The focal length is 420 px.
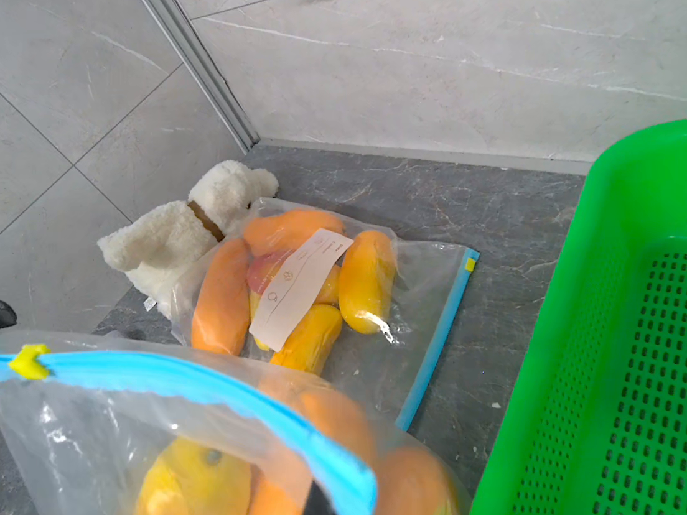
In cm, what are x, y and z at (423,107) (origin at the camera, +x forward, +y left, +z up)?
(55.7, -10.7, 18.8)

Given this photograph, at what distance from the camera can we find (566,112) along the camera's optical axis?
444 millimetres

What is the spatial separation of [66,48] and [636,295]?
31.76 inches

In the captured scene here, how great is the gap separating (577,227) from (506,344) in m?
0.120

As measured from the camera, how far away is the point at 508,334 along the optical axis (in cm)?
37.9

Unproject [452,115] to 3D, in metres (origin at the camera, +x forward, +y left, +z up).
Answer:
(0.539, -0.141, 0.171)

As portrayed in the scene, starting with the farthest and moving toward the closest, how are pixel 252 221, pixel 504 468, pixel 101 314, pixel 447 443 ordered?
pixel 101 314, pixel 252 221, pixel 447 443, pixel 504 468

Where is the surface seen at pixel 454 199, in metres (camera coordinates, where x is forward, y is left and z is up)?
(0.510, -0.136, 0.066)

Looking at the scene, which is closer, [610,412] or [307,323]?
[610,412]

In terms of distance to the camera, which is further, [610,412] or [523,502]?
[610,412]

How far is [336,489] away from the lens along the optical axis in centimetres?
8.4

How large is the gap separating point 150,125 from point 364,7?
1.514 ft

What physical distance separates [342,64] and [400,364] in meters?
0.401

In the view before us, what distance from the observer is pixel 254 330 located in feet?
1.402

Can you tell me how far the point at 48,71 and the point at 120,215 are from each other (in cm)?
23.2

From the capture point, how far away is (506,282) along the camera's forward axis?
41.1 centimetres

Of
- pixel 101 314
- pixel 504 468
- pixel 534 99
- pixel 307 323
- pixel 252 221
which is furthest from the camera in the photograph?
pixel 101 314

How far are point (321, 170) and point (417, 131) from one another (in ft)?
0.556

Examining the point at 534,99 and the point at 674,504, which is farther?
the point at 534,99

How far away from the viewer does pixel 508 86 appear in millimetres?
463

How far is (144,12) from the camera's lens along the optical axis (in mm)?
710

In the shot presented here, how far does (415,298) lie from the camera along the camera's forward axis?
1.399ft

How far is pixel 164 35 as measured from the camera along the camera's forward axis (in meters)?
0.741
